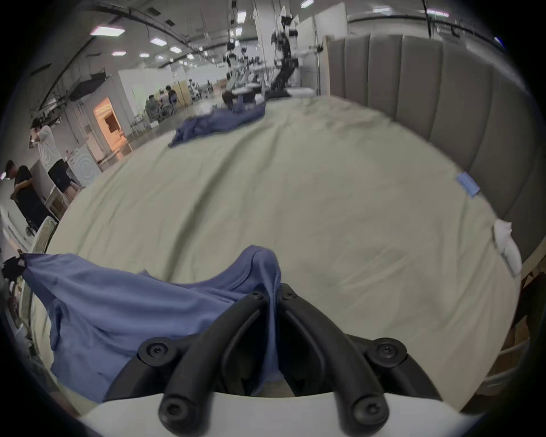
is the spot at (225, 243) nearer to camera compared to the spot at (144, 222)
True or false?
True.
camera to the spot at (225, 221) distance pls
The depth is 20.3 cm.
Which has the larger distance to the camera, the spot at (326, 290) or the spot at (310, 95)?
That would be the spot at (310, 95).
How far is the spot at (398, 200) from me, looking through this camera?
Maybe 18.9 cm.
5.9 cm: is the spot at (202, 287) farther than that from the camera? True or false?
True.
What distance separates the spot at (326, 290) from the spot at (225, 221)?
Estimated: 14.3 cm.
